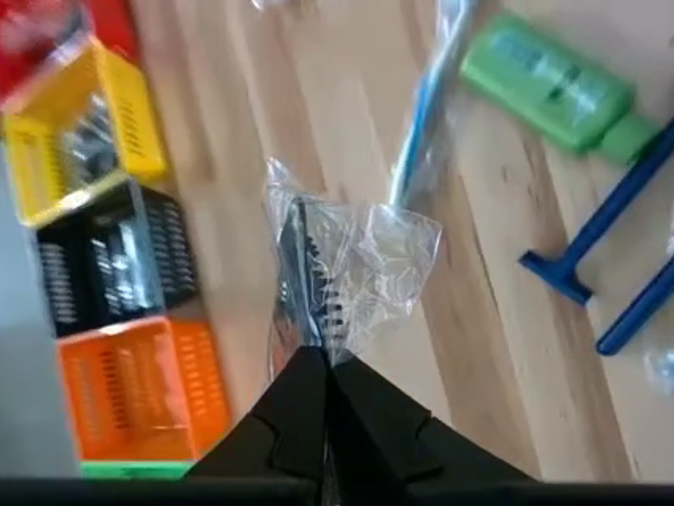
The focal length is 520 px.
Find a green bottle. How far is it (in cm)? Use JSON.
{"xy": [561, 93], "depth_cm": 25.0}
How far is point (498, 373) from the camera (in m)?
0.305
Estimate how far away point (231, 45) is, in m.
0.393
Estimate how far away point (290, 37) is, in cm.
36.3
